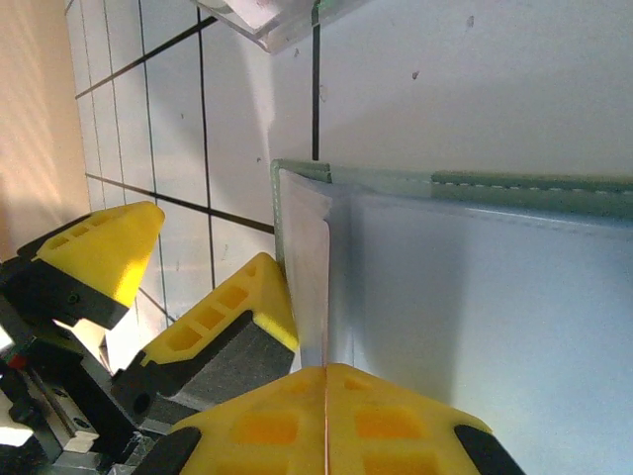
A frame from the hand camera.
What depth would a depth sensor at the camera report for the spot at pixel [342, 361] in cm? 13.3
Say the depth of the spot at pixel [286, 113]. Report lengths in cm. 15.9
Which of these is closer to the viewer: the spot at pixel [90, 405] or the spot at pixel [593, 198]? spot at pixel [593, 198]
